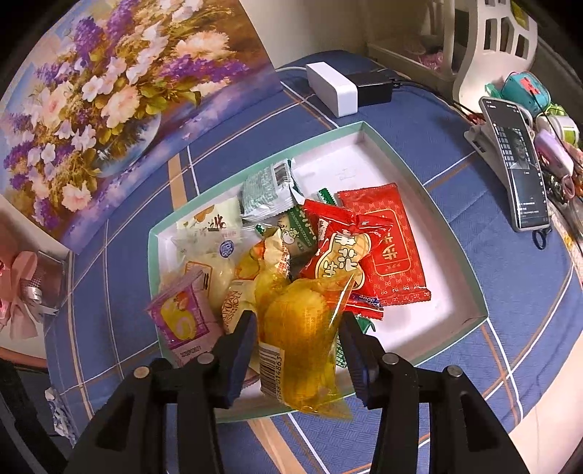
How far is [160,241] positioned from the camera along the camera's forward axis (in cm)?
25.4

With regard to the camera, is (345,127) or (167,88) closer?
(345,127)

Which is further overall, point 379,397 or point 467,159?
point 467,159

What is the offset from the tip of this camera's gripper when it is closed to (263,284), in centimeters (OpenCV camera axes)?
(-2.3, -1.7, 2.6)

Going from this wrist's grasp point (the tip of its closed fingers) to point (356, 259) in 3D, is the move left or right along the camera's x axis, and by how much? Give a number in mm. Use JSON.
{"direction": "right", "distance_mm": 37}

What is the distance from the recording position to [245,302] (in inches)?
5.97

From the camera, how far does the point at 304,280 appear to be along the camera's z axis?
0.140 m

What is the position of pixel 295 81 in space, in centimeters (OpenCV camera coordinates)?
(0.0, -31.6, 31.2)

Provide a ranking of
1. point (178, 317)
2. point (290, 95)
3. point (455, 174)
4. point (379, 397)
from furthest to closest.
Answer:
point (290, 95)
point (455, 174)
point (178, 317)
point (379, 397)

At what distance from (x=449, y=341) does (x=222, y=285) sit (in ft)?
0.618

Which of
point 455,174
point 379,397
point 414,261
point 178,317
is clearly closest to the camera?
point 379,397

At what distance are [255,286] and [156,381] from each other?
100 mm

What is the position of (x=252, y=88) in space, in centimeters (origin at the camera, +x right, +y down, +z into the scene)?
(-7.1, -28.1, 29.1)

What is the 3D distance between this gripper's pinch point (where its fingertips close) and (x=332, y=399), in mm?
69

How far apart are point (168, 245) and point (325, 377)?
0.248m

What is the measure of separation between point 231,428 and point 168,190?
1.110ft

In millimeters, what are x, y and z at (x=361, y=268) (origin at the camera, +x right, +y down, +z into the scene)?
(43, 8, 139)

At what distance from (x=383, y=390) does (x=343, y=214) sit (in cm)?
12.3

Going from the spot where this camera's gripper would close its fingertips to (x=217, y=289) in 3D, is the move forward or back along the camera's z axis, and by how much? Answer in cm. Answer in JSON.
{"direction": "forward", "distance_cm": 3.9}

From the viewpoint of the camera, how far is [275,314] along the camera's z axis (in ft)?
0.416

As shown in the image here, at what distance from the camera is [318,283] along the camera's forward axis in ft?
0.434

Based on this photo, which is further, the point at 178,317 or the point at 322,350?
the point at 178,317

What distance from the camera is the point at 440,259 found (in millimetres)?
174

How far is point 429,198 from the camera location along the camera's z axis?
0.548 feet

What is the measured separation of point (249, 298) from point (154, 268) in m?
0.159

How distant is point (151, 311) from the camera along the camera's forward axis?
0.154 m

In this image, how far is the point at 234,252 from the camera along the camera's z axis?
0.189 metres
